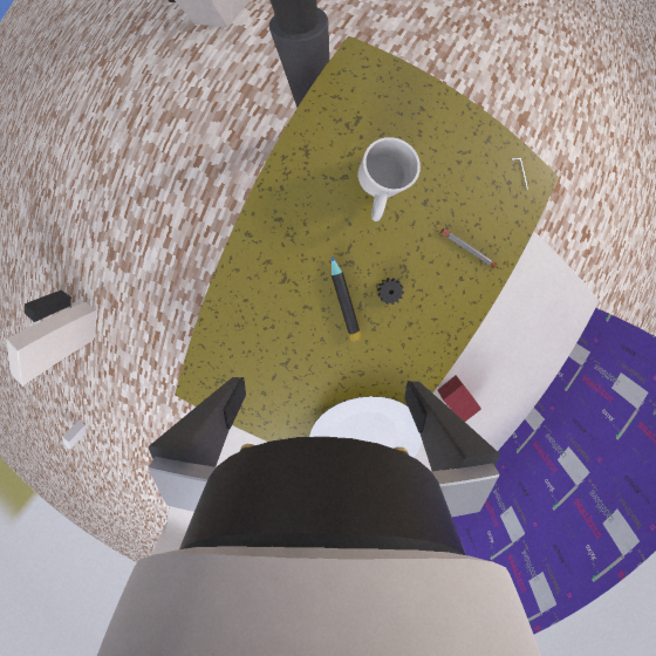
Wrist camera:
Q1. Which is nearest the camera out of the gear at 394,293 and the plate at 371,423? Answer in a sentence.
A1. The gear is in front.

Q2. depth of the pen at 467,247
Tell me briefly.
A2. Maybe 15.1 in.

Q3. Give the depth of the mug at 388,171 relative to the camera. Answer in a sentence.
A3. It's about 14.0 in away.

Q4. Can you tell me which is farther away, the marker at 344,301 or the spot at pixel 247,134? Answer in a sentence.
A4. The farther one is the spot at pixel 247,134.

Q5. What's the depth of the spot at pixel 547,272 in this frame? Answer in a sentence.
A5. The spot at pixel 547,272 sits about 15.6 in away.

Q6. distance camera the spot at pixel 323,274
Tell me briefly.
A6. Roughly 16.2 in from the viewpoint.

